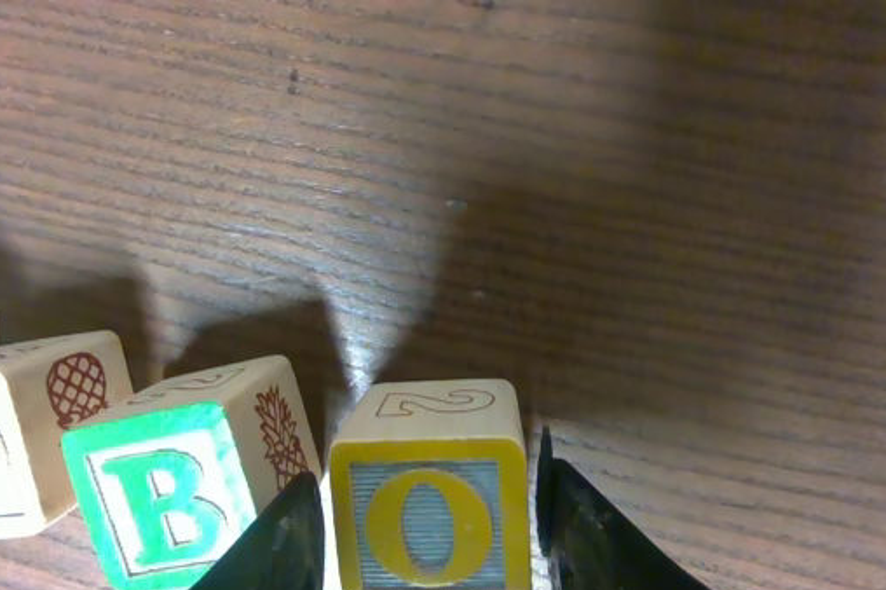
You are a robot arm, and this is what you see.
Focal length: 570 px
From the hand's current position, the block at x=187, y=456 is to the left.
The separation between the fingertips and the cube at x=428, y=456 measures 2 cm.
